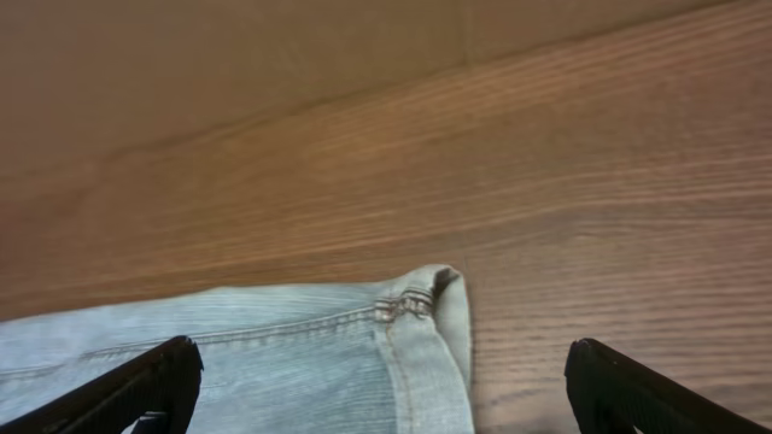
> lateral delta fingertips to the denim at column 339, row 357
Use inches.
Left by 1.0 inches
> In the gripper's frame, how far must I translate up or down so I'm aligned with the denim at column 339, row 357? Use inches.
Down by 4.0 inches
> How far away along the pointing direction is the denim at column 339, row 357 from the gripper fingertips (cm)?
10.5 centimeters
